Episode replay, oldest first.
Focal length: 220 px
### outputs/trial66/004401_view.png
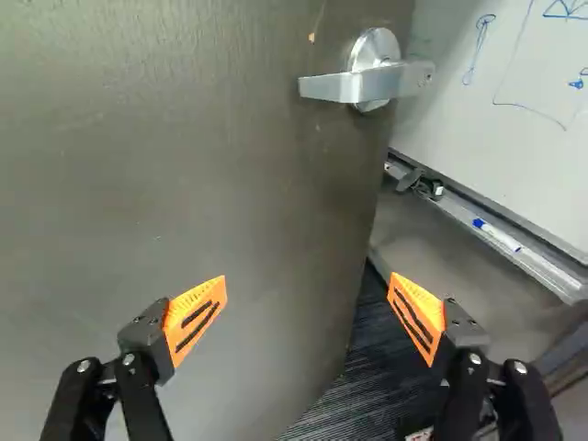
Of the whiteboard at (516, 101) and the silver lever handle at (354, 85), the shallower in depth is the silver lever handle.
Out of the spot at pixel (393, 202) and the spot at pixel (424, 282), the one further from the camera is the spot at pixel (393, 202).
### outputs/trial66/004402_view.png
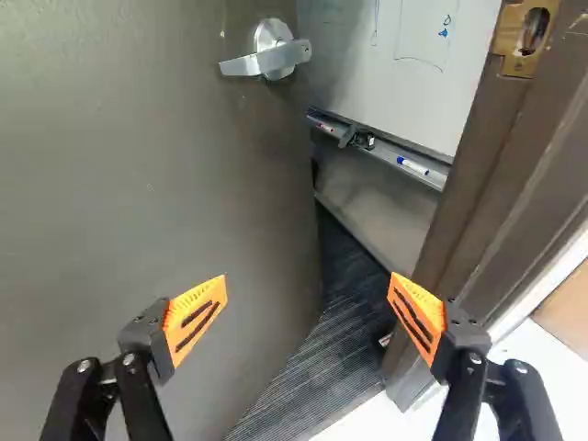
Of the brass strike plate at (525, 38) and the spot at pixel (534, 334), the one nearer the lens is the brass strike plate at (525, 38).
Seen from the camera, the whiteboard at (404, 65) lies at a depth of 62.2 cm.
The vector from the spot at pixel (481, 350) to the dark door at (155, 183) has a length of 35.9 cm.
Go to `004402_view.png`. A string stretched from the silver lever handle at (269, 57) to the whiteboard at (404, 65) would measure 53.6 cm.
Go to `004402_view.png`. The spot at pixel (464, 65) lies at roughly 48.8 cm from the camera.
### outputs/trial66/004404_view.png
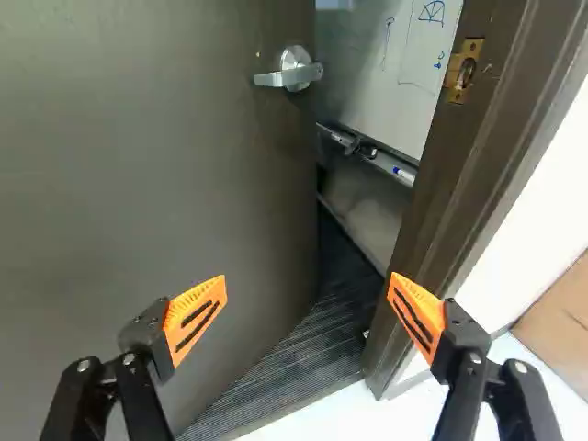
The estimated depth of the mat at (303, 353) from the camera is 96.0 cm.
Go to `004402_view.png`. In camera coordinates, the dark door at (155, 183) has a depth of 28.8 cm.
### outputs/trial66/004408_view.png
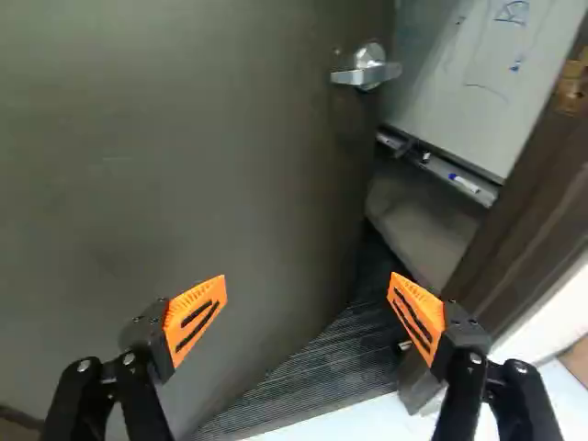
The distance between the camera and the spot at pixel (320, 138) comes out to 45.2 cm.
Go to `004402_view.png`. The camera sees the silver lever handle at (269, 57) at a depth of 28.8 cm.
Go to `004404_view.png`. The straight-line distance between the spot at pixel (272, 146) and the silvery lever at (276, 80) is 13.8 cm.
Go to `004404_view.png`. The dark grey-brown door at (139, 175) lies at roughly 34.0 cm from the camera.
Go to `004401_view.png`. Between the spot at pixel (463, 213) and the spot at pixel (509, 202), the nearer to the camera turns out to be the spot at pixel (509, 202).
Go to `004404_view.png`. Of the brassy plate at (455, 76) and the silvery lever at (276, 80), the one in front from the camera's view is the brassy plate.
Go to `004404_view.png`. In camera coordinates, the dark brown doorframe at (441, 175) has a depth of 32.8 cm.
